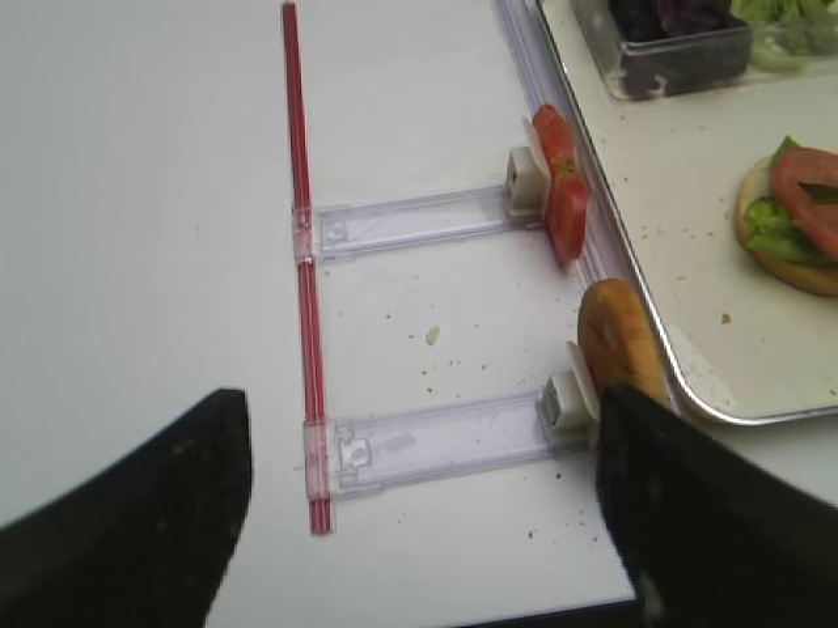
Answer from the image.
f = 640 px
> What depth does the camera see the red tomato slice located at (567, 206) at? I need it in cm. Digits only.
34.2
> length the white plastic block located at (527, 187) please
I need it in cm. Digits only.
4.2
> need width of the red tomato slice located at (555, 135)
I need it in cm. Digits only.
1.8
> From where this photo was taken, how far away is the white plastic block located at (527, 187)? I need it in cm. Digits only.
37.2
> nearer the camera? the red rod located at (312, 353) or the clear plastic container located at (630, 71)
red rod
